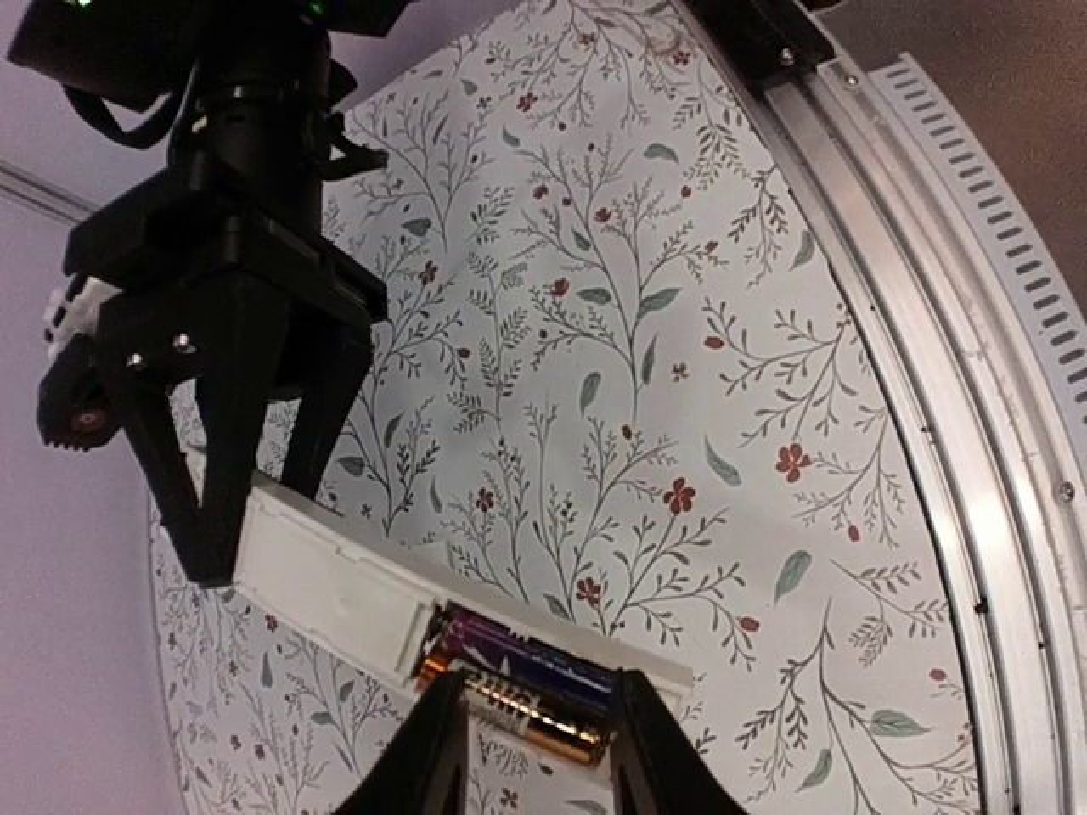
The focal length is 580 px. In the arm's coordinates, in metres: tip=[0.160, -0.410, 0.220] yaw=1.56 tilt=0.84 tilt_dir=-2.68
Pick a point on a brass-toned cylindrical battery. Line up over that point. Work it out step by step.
Brass-toned cylindrical battery: at (540, 715)
Where the gripper would land: (586, 678)
Gap right in the picture ≈ -0.010 m
Gap up in the picture ≈ -0.008 m
Picture right, in the arm's axes = (cos(yaw), sin(yaw)) = (cos(1.56), sin(1.56)) = (0.011, 1.000)
Picture up, in the arm's axes = (-sin(yaw), cos(yaw)) = (-1.000, 0.011)
Move = gap right × picture right + gap up × picture up = -0.010 × (0.011, 1.000) + (-0.008) × (-1.000, 0.011) = (0.008, -0.010) m
Target = tip + move = (0.160, -0.410) + (0.008, -0.010) = (0.168, -0.420) m
Length of the move = √(0.008² + (-0.010)²) = 0.013 m
Already lined up (within 0.02 m)? 0.013 < 0.02, so yes
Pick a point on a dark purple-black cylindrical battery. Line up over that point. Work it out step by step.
Dark purple-black cylindrical battery: at (512, 649)
Where the gripper would land: (586, 678)
Gap right in the picture ≈ -0.016 m
Gap up in the picture ≈ 0.006 m
Picture right, in the arm's axes = (cos(yaw), sin(yaw)) = (cos(1.56), sin(1.56)) = (0.011, 1.000)
Picture up, in the arm's axes = (-sin(yaw), cos(yaw)) = (-1.000, 0.011)
Move = gap right × picture right + gap up × picture up = -0.016 × (0.011, 1.000) + 0.006 × (-1.000, 0.011) = (-0.006, -0.016) m
Target = tip + move = (0.160, -0.410) + (-0.006, -0.016) = (0.154, -0.426) m
Length of the move = √((-0.006)² + (-0.016)²) = 0.017 m
Already lined up (within 0.02 m)? 0.017 < 0.02, so yes
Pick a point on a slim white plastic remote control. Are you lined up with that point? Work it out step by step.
Slim white plastic remote control: at (332, 586)
Where the gripper would land: (586, 678)
Gap right in the picture ≈ -0.059 m
Gap up in the picture ≈ 0.017 m
Picture right, in the arm's axes = (cos(yaw), sin(yaw)) = (cos(1.56), sin(1.56)) = (0.011, 1.000)
Picture up, in the arm's axes = (-sin(yaw), cos(yaw)) = (-1.000, 0.011)
Move = gap right × picture right + gap up × picture up = -0.059 × (0.011, 1.000) + 0.017 × (-1.000, 0.011) = (-0.018, -0.059) m
Target = tip + move = (0.160, -0.410) + (-0.018, -0.059) = (0.142, -0.469) m
Length of the move = √((-0.018)² + (-0.059)²) = 0.062 m
Lined up (within 0.02 m)? 0.062 ≥ 0.02, so no
